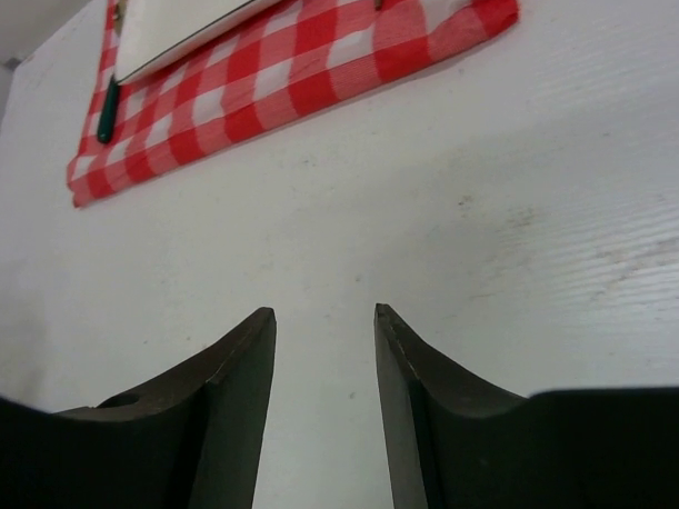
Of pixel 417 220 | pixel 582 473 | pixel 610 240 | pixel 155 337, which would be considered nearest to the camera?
pixel 582 473

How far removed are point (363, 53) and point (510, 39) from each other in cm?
8.2

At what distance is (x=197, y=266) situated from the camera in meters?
0.33

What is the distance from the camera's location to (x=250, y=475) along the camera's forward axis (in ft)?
0.34

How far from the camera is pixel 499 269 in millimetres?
209

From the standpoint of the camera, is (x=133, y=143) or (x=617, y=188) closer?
(x=617, y=188)

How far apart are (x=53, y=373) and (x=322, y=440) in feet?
1.04

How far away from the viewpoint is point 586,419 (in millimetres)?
32

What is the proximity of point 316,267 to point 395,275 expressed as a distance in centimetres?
5.4

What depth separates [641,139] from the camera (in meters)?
0.19

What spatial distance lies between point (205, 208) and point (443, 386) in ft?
0.98

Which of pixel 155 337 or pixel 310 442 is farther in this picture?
pixel 155 337

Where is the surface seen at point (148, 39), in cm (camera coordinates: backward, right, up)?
(-42.6, -18.6, 21.0)

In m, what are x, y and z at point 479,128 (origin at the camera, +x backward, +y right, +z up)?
(-0.233, 0.074, 0.067)

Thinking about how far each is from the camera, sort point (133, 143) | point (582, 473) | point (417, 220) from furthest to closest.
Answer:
point (133, 143), point (417, 220), point (582, 473)

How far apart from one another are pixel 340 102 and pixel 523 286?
0.17 metres

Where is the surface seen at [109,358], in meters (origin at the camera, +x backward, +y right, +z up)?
(-0.368, -0.194, -0.088)

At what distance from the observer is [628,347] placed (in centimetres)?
17.3

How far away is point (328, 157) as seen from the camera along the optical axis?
286 mm

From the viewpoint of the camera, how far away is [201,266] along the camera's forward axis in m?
0.33

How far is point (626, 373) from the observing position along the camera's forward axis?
17.1 cm

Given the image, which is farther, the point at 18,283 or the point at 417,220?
the point at 18,283

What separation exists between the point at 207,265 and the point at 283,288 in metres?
0.08
